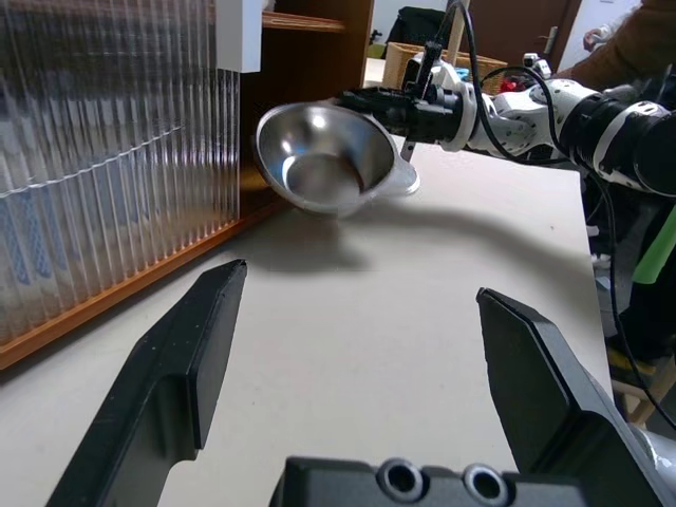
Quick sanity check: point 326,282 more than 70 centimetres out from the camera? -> No
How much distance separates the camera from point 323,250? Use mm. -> Approx. 351 millimetres
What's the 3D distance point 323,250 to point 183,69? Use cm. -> Approx. 17.1 centimetres
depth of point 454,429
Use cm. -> Approx. 21.2 centimetres
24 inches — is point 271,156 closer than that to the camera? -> Yes
